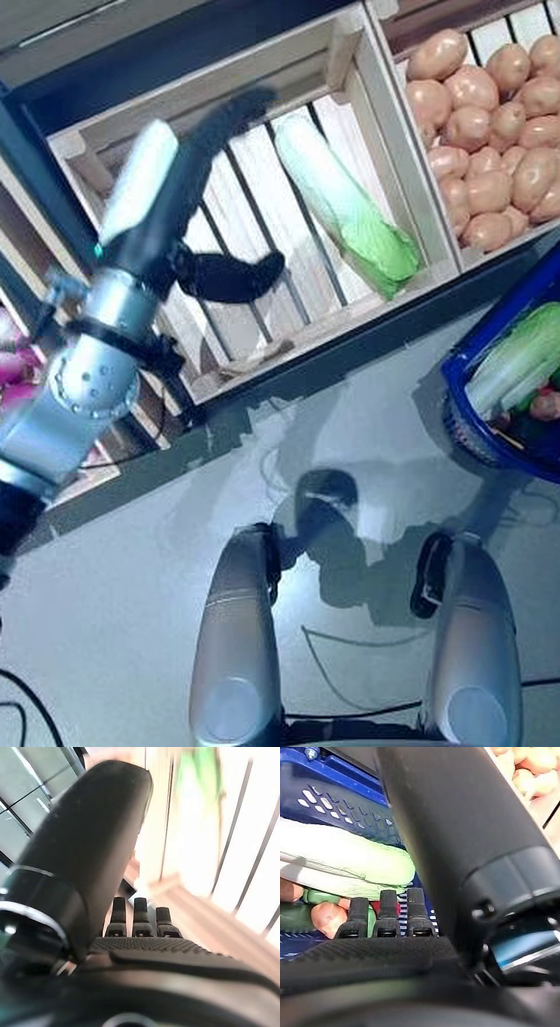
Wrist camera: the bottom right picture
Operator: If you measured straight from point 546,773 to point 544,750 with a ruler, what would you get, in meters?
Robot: 0.036
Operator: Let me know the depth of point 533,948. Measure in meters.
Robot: 0.058
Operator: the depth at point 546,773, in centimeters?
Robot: 37.6
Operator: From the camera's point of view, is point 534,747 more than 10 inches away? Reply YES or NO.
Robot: YES.
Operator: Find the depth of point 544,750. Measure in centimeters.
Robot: 36.9
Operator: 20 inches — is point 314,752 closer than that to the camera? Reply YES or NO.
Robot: YES.
